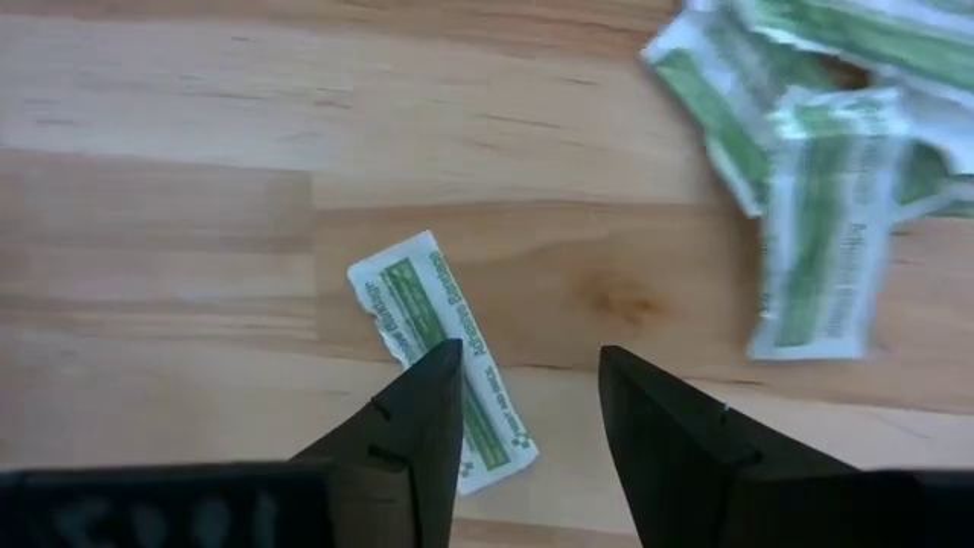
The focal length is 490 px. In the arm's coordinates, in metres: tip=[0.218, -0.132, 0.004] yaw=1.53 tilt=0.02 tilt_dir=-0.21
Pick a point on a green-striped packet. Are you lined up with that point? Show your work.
Green-striped packet: at (843, 151)
Going straight down, the gripper lands at: (535, 358)
Error right in the image: about 0.053 m
Error up in the image: about 0.046 m
Image right, in the arm's axes = (cos(yaw), sin(yaw)) = (cos(1.53), sin(1.53)) = (0.041, 0.999)
Image up, in the arm's axes = (-sin(yaw), cos(yaw)) = (-0.999, 0.041)
Move = error right * image right + error up * image up = 0.053 * (0.041, 0.999) + 0.046 * (-0.999, 0.041) = (-0.044, 0.055) m
New position = tip + move = (0.218, -0.132) + (-0.044, 0.055) = (0.174, -0.077) m
Length of the move = sqrt((-0.044)^2 + 0.055^2) = 0.070 m
Lined up (within 0.02 m)? 0.070 >= 0.02, so no
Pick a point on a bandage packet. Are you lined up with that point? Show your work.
Bandage packet: at (904, 38)
Going straight down, the gripper lands at: (535, 358)
Error right in the image: about 0.061 m
Error up in the image: about 0.065 m
Image right, in the arm's axes = (cos(yaw), sin(yaw)) = (cos(1.53), sin(1.53)) = (0.041, 0.999)
Image up, in the arm's axes = (-sin(yaw), cos(yaw)) = (-0.999, 0.041)
Move = error right * image right + error up * image up = 0.061 * (0.041, 0.999) + 0.065 * (-0.999, 0.041) = (-0.062, 0.064) m
New position = tip + move = (0.218, -0.132) + (-0.062, 0.064) = (0.156, -0.068) m
Length of the move = sqrt((-0.062)^2 + 0.064^2) = 0.089 m
Lined up (within 0.02 m)? 0.089 >= 0.02, so no
